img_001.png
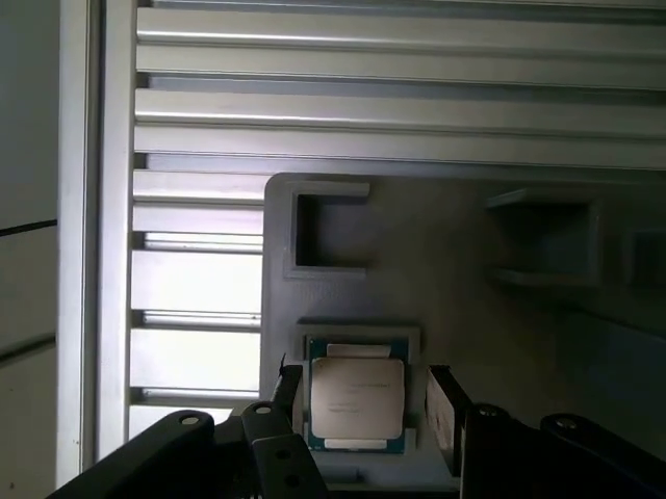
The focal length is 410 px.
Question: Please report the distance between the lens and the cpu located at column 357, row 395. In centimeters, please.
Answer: Its depth is about 18.6 centimetres.

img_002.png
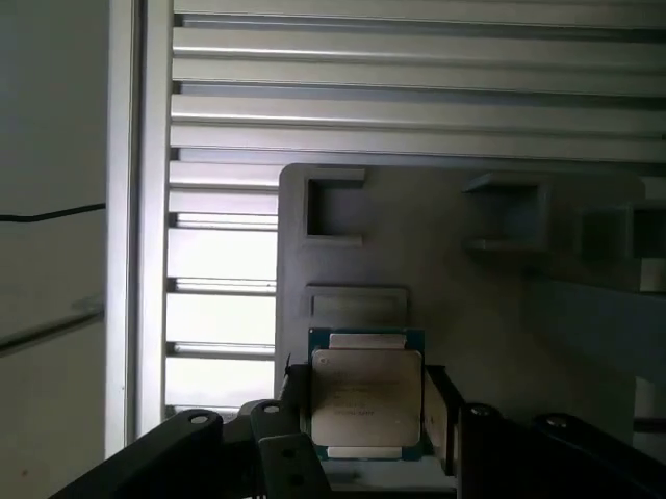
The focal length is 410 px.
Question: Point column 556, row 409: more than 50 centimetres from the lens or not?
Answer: No.

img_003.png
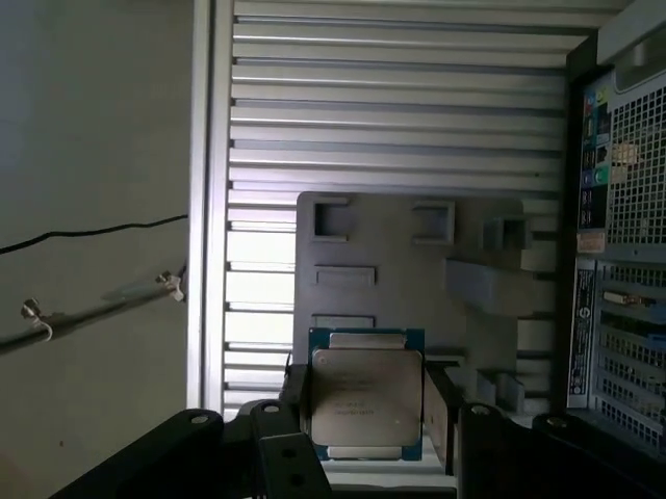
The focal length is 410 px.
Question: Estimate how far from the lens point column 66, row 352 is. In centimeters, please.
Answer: 125.7 centimetres from the camera.

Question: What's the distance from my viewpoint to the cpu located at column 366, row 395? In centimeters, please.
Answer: Around 15.7 centimetres.

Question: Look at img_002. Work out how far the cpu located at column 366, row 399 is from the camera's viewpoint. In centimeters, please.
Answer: About 15.7 centimetres.

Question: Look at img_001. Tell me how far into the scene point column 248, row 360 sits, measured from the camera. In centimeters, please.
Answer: It's roughly 20.8 centimetres from the lens.

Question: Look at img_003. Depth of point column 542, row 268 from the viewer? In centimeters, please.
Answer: It's 40.3 centimetres away.

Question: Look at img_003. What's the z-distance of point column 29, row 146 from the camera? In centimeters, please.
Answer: Roughly 124.1 centimetres from the viewpoint.

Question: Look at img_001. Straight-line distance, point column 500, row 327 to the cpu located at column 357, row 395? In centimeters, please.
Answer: Estimated: 7.7 centimetres.

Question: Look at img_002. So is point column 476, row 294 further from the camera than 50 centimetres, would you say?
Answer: No.

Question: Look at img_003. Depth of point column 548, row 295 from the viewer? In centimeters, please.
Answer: 40.3 centimetres or so.

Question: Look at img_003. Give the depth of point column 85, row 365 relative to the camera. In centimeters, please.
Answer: That's 126.0 centimetres.

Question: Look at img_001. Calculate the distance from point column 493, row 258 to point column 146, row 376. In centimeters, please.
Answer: I'd say 18.4 centimetres.

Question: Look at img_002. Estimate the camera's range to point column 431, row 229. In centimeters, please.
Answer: The depth is 24.2 centimetres.

